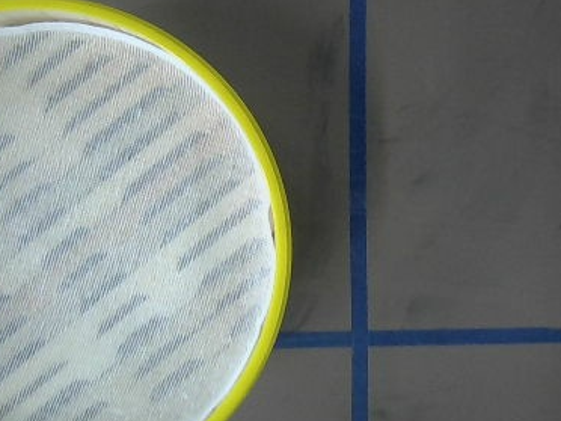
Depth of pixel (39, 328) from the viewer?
approximately 33.6 cm
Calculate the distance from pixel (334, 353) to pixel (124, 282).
approximately 15.1 cm
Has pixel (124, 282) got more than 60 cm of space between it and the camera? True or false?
false
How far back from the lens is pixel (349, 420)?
approximately 43.0 cm
